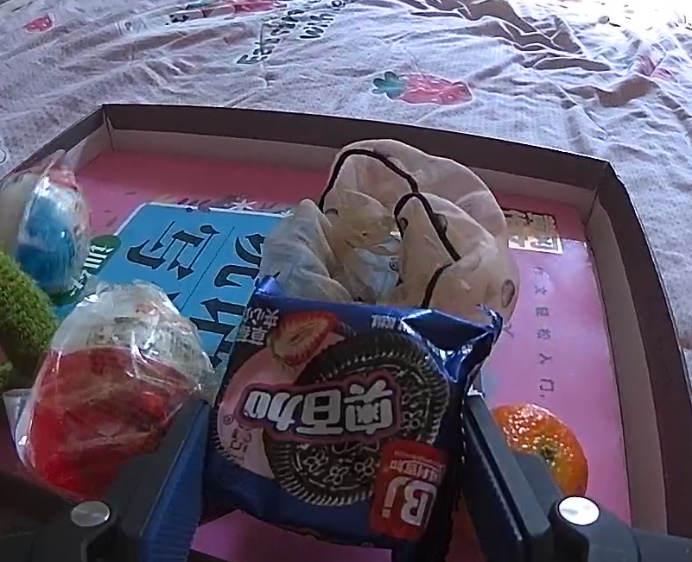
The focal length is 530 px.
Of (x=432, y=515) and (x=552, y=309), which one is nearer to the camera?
(x=432, y=515)

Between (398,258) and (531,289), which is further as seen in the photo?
(531,289)

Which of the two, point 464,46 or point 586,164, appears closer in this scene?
point 586,164

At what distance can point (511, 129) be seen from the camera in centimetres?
34.6

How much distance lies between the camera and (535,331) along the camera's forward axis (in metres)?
0.199

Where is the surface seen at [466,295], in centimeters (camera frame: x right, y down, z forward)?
(3.5, 0.4, 15.2)

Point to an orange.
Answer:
(545, 451)

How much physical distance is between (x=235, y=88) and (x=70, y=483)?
33.2 cm

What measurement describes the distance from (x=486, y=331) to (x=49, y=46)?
1.742 feet

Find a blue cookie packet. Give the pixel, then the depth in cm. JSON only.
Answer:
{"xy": [342, 416], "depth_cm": 10.7}

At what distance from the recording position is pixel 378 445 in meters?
0.103

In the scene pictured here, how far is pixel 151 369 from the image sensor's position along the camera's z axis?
12.2 centimetres

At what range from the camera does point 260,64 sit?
407 millimetres

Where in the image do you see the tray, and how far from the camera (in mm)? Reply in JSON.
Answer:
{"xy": [621, 231], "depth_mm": 223}

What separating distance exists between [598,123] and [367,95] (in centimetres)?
18.0

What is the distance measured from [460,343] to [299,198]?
17.0cm

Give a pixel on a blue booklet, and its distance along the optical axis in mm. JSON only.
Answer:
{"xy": [187, 243], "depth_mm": 239}

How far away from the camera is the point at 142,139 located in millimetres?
303

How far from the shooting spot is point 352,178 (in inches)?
7.03

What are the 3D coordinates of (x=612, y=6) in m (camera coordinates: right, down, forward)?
(0.399, -0.407, 0.643)

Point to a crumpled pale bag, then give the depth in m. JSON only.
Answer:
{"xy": [420, 213], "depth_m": 0.163}

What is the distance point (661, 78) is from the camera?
0.443 meters
